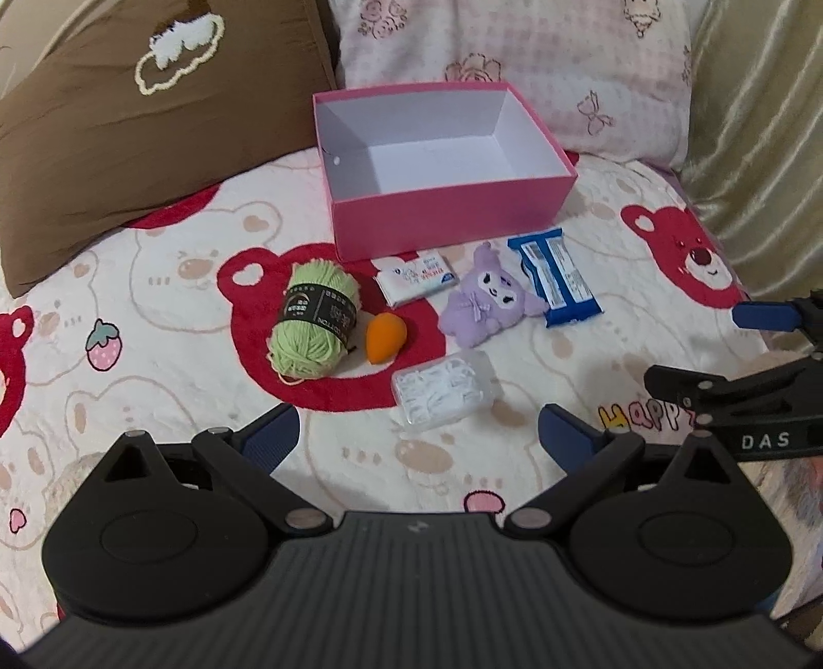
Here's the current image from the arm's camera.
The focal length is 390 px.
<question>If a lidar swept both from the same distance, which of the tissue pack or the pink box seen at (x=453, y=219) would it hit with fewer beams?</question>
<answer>the tissue pack</answer>
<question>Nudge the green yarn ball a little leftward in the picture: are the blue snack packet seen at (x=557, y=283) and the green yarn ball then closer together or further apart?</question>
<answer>further apart</answer>
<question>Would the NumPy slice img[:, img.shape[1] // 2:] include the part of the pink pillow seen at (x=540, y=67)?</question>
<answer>yes</answer>
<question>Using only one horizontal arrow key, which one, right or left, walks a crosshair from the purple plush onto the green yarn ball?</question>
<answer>left</answer>
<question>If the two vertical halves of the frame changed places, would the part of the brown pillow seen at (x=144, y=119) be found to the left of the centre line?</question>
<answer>no</answer>
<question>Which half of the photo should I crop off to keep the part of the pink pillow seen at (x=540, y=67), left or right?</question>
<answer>left</answer>
